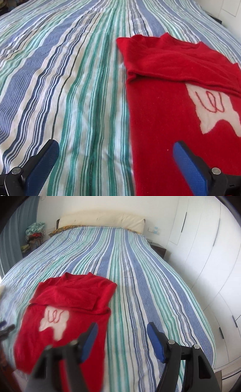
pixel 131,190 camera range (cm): 12.5
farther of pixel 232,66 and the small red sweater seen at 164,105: pixel 232,66
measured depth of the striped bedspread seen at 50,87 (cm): 21.1
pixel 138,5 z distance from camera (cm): 78.0
